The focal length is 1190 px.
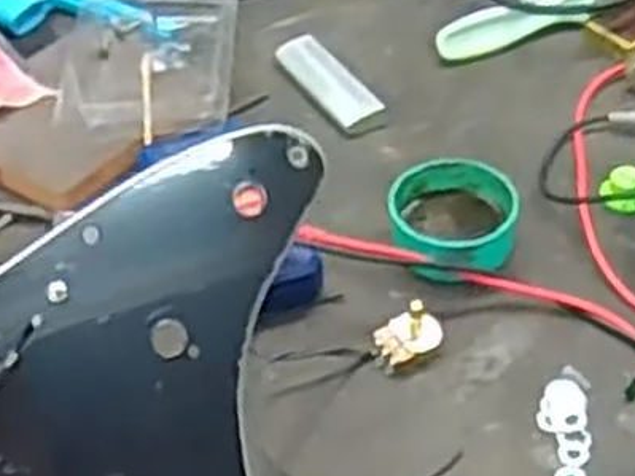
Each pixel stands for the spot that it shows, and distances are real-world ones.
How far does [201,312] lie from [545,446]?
22.4 centimetres

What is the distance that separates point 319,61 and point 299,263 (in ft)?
0.540

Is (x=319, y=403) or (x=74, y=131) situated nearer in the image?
(x=319, y=403)

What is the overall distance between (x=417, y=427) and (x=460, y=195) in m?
0.133

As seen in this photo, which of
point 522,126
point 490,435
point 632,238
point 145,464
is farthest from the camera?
point 522,126

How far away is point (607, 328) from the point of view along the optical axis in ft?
1.759

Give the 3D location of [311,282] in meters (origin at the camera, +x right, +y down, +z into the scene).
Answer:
(-0.003, 0.021, 0.553)

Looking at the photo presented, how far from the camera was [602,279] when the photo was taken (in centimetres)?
55.8

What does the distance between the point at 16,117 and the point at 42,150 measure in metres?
0.029

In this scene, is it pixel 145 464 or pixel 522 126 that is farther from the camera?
pixel 522 126

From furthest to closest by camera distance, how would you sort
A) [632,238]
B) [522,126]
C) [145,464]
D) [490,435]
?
[522,126], [632,238], [490,435], [145,464]

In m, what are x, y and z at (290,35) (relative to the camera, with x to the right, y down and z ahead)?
(-0.015, -0.119, 0.715)

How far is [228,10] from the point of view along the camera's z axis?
0.705 meters

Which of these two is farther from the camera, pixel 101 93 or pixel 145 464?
pixel 101 93

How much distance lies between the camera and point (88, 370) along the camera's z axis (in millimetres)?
308

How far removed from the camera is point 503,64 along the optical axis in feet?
2.238

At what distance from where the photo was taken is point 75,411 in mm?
306

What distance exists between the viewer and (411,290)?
562mm

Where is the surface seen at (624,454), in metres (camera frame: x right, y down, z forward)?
(0.128, 0.091, 0.486)

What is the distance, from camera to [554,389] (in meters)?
0.511

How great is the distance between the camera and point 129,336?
0.312 m

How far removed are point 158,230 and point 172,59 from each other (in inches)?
14.65

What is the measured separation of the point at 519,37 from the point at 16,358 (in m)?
0.461
